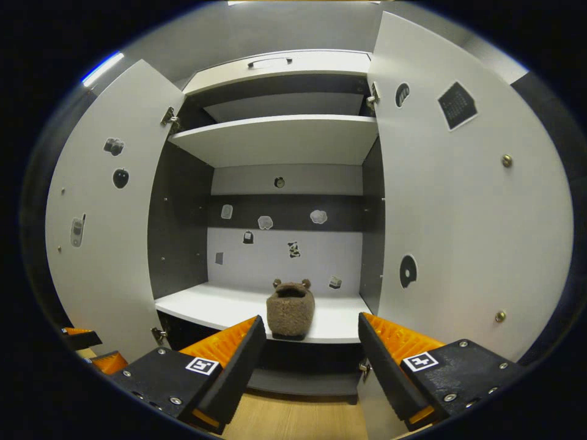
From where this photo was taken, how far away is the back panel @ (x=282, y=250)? approx. 58cm
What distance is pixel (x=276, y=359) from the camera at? approx. 41cm
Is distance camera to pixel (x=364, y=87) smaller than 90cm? yes
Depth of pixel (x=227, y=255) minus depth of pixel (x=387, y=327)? approx. 50cm
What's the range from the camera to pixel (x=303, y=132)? approx. 41cm
